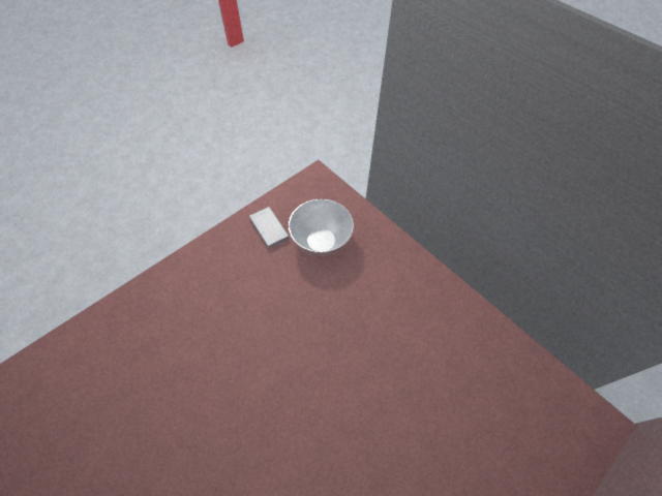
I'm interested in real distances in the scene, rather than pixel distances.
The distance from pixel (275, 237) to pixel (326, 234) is 15.2 centimeters.
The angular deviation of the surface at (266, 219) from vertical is 90°.
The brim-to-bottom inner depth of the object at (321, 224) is 8.0 centimeters.
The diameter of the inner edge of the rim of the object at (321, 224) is 18.0 centimeters.
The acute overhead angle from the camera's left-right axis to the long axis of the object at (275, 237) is 58°.
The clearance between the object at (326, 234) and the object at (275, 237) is 2.7 centimeters.
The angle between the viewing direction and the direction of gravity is 32°.
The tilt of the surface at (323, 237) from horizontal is 0°.
